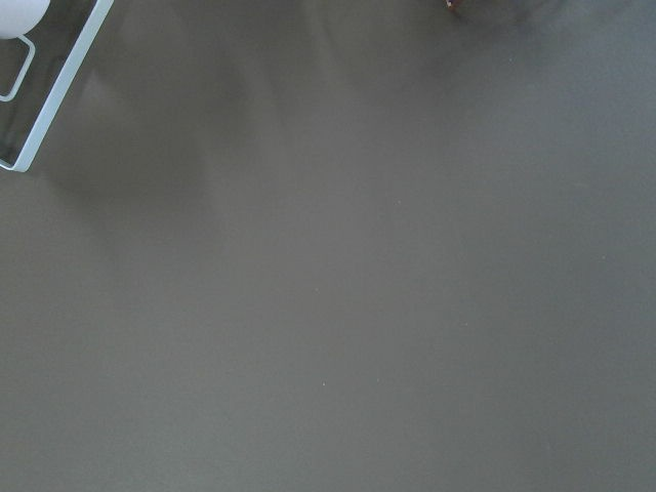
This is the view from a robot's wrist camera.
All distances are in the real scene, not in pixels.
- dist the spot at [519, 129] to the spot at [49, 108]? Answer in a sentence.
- It's about 32.9 cm.
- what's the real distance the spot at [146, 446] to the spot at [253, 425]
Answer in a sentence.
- I'd say 8.1 cm.
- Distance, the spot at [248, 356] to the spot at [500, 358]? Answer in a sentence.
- I get 17.9 cm.
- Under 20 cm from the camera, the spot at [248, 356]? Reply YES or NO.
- NO.
